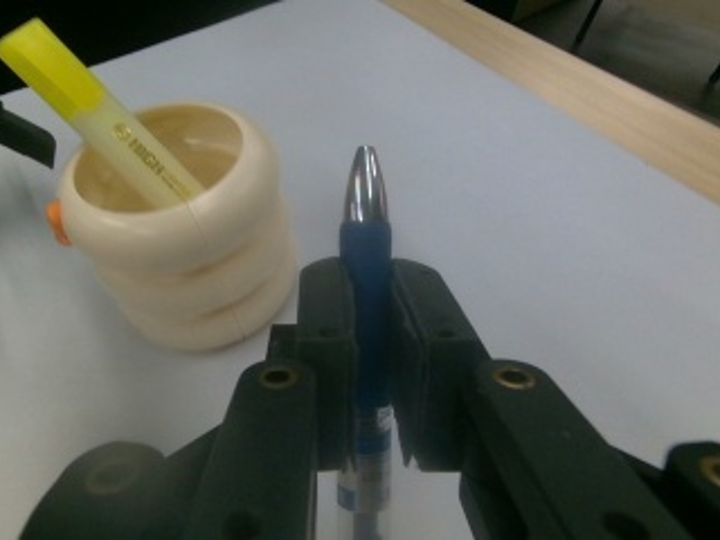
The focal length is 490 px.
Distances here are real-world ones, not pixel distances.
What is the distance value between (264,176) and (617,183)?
0.241 metres

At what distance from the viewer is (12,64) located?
19.7 centimetres

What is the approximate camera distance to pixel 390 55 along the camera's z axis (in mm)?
446

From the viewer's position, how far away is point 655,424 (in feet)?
0.765

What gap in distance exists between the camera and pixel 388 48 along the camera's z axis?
1.489 feet

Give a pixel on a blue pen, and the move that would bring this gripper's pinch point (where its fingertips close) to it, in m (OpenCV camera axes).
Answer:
[365, 293], offset (0.001, -0.002, -0.020)

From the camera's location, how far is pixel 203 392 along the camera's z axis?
24.7cm

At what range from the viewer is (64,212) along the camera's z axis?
195 mm

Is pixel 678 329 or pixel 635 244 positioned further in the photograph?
pixel 635 244

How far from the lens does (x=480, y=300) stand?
27.8cm

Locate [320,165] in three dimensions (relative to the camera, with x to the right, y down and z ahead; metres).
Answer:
(-0.029, -0.076, 0.354)

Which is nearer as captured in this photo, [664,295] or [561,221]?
[664,295]

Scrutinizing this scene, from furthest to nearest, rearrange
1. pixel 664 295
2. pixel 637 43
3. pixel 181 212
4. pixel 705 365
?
1. pixel 637 43
2. pixel 664 295
3. pixel 705 365
4. pixel 181 212

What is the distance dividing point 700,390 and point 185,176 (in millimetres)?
268

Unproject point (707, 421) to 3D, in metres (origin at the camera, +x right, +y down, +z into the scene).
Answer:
(0.157, 0.069, 0.234)

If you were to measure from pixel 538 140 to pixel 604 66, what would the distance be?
1.562 meters

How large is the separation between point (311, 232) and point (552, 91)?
0.884 feet

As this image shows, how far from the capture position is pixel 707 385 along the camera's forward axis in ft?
0.802
